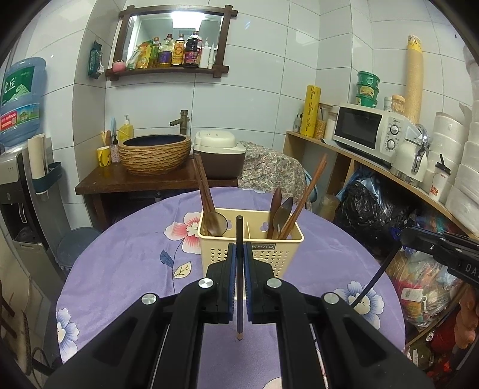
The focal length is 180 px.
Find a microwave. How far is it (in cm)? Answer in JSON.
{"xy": [373, 131], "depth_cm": 67.6}
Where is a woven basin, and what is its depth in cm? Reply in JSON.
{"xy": [150, 154], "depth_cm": 68.3}
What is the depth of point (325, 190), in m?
1.172
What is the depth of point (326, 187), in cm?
115.9
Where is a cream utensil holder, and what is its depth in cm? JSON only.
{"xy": [278, 253], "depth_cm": 24.2}
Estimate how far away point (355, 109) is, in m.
0.762
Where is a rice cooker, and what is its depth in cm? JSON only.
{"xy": [221, 154], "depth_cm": 71.4}
